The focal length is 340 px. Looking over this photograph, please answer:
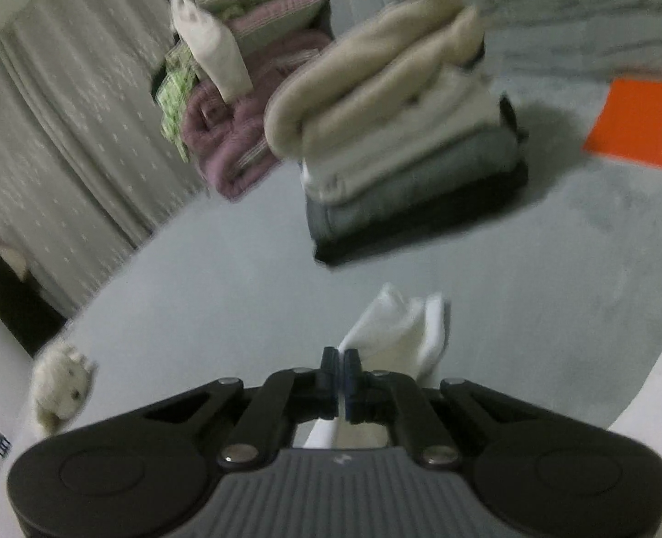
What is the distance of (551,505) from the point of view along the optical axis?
35mm

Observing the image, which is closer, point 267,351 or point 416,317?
point 416,317

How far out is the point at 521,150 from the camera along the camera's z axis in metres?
0.291

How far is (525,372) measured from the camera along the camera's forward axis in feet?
0.506

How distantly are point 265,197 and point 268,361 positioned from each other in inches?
17.96

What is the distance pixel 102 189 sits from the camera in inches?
77.32

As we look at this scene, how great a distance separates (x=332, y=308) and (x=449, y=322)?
11.3cm

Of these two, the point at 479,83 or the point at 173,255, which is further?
the point at 173,255

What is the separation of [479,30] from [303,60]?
2.428 ft

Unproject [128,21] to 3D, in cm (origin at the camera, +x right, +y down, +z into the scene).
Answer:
(-146.7, -178.1, 162.8)

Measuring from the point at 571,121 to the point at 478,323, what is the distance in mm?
261

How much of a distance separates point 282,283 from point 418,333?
0.680 ft

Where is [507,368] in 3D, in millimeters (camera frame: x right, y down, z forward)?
(96, 54, 163)

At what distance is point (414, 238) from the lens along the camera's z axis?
30.0 cm

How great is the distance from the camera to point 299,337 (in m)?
0.292

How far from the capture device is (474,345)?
0.187 metres

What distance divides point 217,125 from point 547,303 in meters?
0.878

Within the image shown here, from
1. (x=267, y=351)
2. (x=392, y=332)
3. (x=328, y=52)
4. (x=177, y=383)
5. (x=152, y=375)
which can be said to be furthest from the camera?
(x=152, y=375)

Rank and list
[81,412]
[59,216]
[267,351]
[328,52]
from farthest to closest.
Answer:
[59,216] → [81,412] → [267,351] → [328,52]

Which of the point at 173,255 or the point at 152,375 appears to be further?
the point at 173,255

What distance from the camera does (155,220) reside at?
7.222ft

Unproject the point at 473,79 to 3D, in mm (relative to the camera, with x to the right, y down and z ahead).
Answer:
(114, -154, 227)

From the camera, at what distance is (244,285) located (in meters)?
0.433
